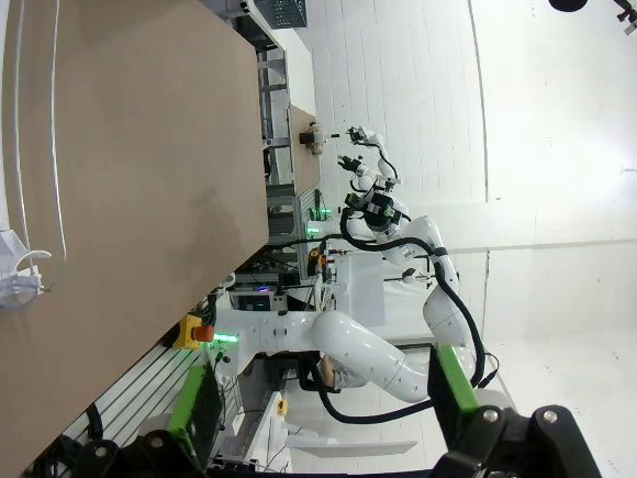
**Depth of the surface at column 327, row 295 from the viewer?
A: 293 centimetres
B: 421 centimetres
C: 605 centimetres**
A

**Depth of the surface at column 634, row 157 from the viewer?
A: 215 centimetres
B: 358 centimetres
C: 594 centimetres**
B

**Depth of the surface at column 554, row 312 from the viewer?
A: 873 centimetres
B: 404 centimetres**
B

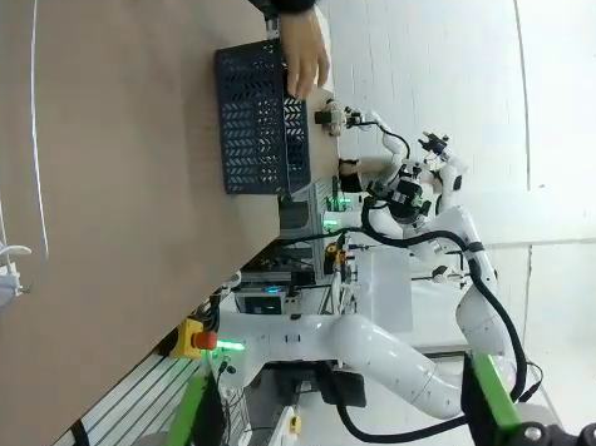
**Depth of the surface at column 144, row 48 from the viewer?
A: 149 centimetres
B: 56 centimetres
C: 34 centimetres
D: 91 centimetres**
B

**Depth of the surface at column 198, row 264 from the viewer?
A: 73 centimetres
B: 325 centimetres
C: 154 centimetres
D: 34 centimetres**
A

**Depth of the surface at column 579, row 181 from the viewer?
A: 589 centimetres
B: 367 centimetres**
B

